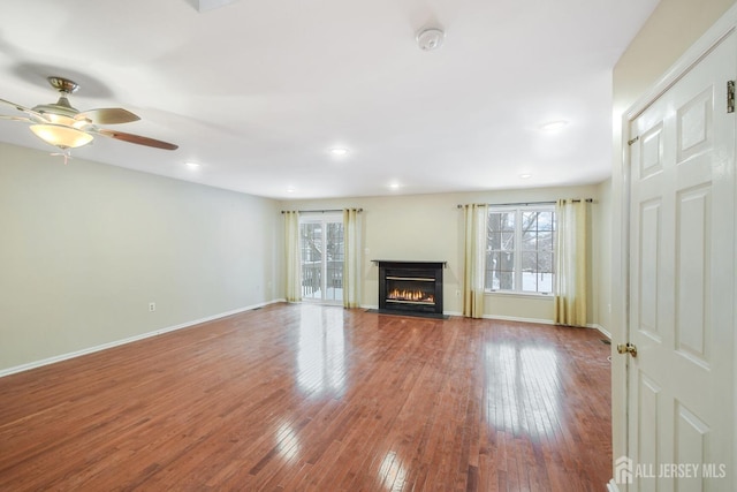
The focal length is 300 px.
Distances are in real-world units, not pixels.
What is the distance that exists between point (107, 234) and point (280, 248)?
146 inches

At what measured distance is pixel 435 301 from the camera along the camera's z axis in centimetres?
617

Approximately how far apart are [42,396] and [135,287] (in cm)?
193

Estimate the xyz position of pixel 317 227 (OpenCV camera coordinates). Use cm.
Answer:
(-128, -46, 747)

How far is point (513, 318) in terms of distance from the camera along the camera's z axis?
5734 millimetres

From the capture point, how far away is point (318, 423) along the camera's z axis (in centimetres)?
242

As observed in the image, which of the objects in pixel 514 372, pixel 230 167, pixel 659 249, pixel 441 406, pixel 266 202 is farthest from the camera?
pixel 266 202

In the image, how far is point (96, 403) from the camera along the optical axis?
2717 mm

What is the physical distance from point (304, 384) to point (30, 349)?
10.8 feet

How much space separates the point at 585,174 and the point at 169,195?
21.7ft

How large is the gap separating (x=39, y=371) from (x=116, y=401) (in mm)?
1548

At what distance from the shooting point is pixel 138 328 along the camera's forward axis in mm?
4559

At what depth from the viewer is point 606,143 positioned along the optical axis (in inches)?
124

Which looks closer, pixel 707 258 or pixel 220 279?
pixel 707 258

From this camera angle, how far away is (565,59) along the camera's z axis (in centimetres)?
170

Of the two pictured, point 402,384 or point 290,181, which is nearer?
point 402,384

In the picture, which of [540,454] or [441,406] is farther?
[441,406]

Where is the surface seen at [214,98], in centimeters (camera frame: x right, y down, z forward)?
(-111, -107, 217)

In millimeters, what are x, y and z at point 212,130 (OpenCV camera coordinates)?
(-1463, -1080, 2811)

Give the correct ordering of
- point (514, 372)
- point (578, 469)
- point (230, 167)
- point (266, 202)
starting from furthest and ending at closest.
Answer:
1. point (266, 202)
2. point (230, 167)
3. point (514, 372)
4. point (578, 469)

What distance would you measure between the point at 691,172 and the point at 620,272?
2.41ft

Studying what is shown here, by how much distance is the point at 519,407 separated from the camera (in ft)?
8.80

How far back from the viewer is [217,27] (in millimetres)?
1439
